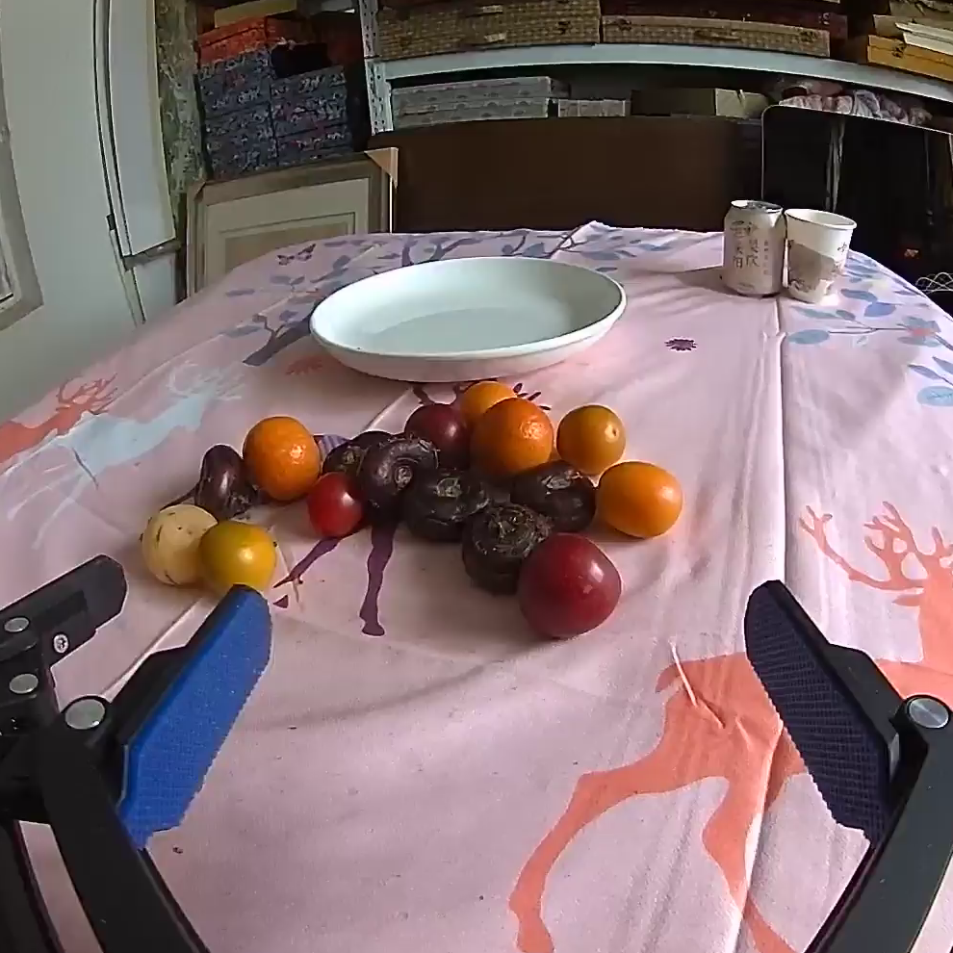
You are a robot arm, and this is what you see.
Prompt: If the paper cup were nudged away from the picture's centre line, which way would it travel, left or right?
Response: right

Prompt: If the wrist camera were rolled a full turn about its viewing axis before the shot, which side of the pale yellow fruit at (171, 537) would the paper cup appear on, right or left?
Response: right

